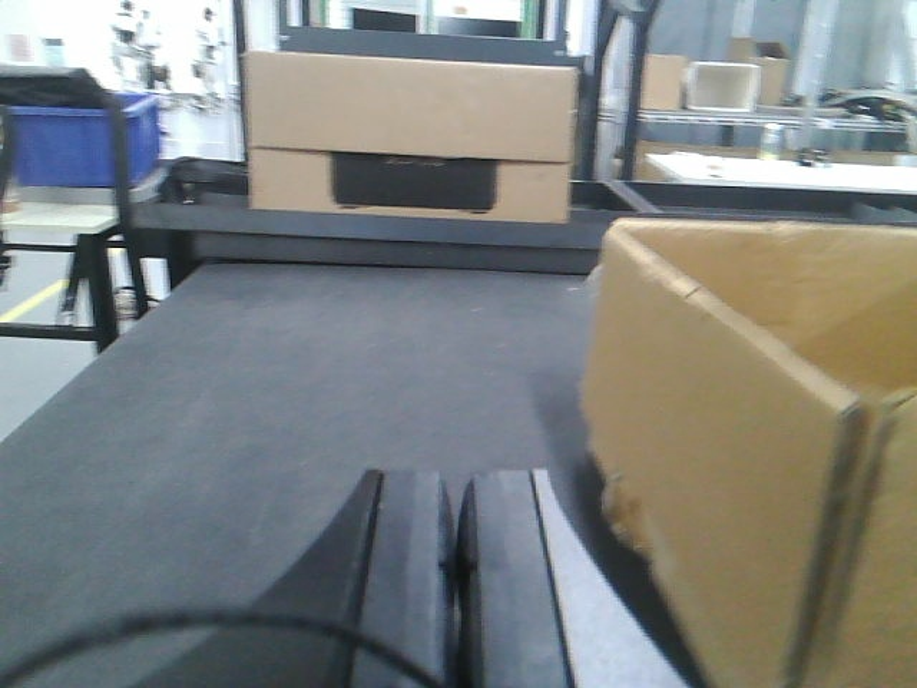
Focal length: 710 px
Relative to the carton located at (351, 135), which way is the blue bin located at (62, 142) in the photo: right or left?
1: left
2: right
=> 1
Is the carton located at (351, 135) less than 16 centimeters wide from edge to edge?
1: No
2: Yes
=> 1
